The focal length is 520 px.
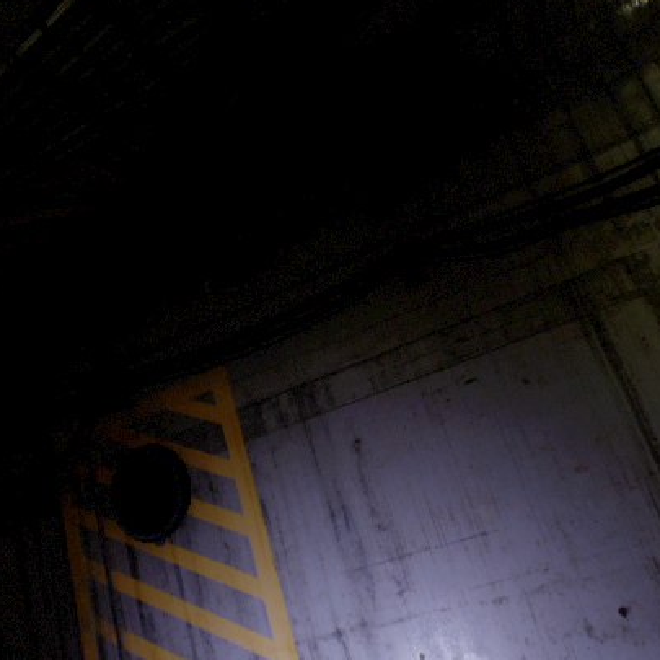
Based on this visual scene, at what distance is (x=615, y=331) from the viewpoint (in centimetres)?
353

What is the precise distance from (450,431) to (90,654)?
3799 millimetres

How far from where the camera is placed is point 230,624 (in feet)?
14.1

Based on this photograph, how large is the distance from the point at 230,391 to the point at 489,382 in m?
2.21

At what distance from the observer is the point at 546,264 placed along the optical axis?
12.3 ft

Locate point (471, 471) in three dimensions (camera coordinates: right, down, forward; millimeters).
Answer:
(1042, 1029, 3761)

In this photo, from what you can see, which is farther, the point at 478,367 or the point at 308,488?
the point at 308,488

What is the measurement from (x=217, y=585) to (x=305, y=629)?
84 centimetres

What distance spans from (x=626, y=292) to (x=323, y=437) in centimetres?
250

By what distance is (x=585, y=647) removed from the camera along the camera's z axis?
10.9 feet

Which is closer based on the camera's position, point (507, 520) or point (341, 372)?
point (507, 520)

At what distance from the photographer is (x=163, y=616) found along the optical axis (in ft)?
15.0

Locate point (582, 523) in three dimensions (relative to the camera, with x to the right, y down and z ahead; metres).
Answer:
(1.70, 1.30, 3.44)

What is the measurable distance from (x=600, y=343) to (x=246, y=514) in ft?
10.1

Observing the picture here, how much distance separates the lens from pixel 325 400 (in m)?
4.28

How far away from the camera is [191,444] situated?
471 centimetres

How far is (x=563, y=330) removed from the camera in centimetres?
366

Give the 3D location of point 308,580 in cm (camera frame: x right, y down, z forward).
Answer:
(-15, 195, 411)

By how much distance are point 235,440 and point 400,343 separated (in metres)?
1.66

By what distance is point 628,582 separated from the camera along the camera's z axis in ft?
10.8

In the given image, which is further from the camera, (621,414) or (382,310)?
(382,310)
